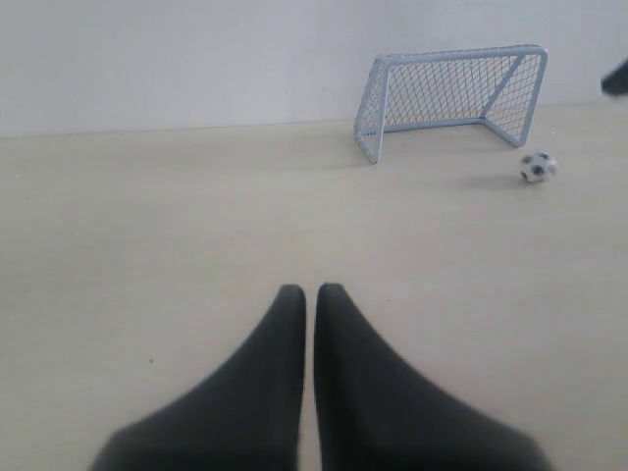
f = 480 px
Q1. Guess how far the ball at <537, 167> is from the lens. Report lengths in cm. Number only.
A1. 52.4

Q2. what depth is the surface at <472, 38> at
Report lengths in cm. Number only.
A2. 70.0

Q3. Report the depth value at the surface at <590, 133>. Report lengths in cm. Number only.
A3. 66.6

Q4. Is the goal at <456, 55> in front of the surface at <428, 309>, as seen from the camera?
A4. no

Q5. 10 centimeters — is the surface at <353, 357> closer than that to the camera?
A5. yes

Q6. What distance separates the surface at <324, 23> from the camera (cm)? Number only.
A6. 64.3

Q7. distance from camera to the surface at <396, 164> (cm)? Number only.
A7. 59.4

Q8. Estimate the camera's range to the surface at <136, 357>. Report lengths in cm. Number only.
A8. 35.0

